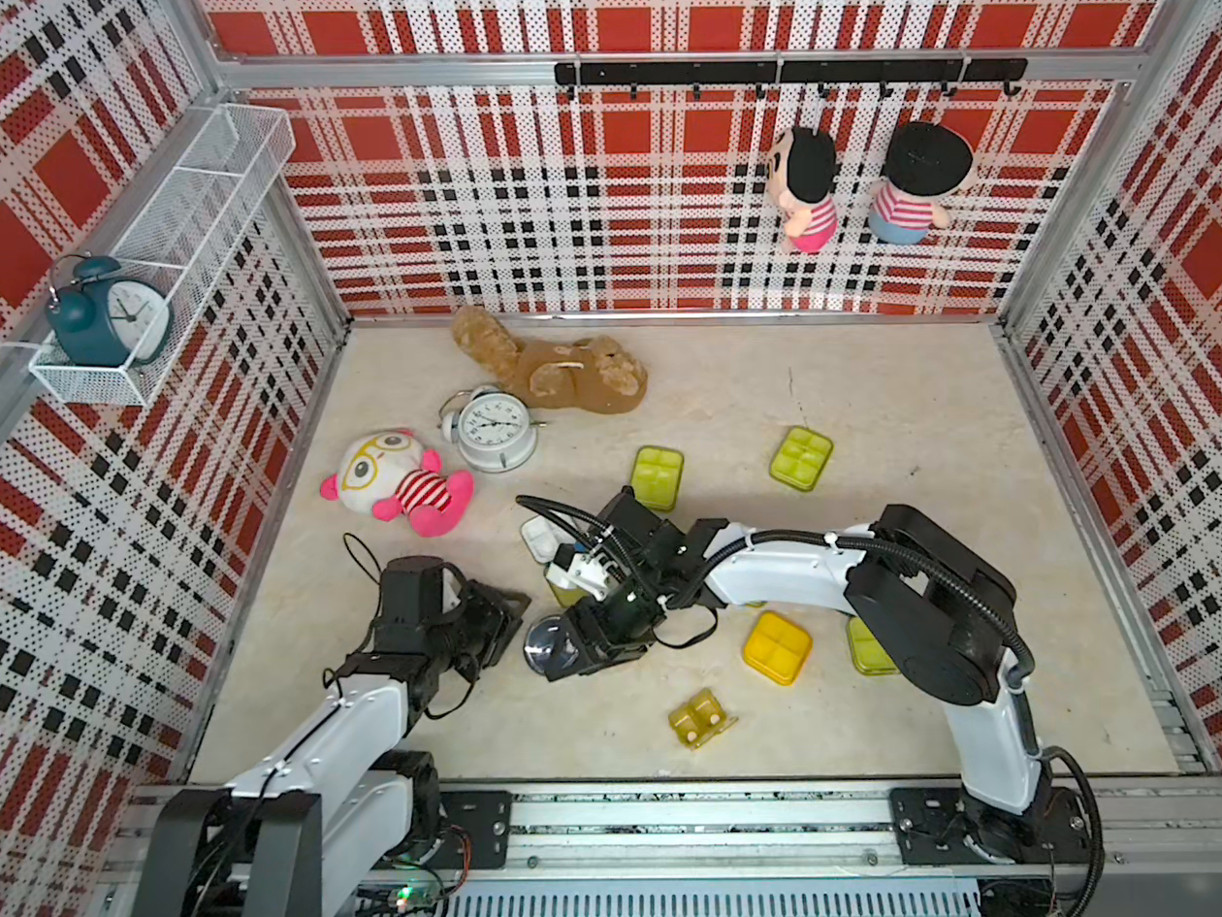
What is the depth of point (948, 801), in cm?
76.1
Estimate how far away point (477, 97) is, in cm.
96.5
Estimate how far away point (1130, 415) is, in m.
0.983
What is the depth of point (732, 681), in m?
0.856
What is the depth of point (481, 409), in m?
1.058
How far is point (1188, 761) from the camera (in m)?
0.818
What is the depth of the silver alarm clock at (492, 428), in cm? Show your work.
Edge pixels: (456, 392), (529, 465)
Actual size ≈ 16.2 cm
Size in the image = √((529 - 456)² + (465 - 392)²) = 103 px
Focal length ≈ 710 px
Depth = focal length · actual size / size in the image = 710 · 16.2 / 103 = 111.7 cm
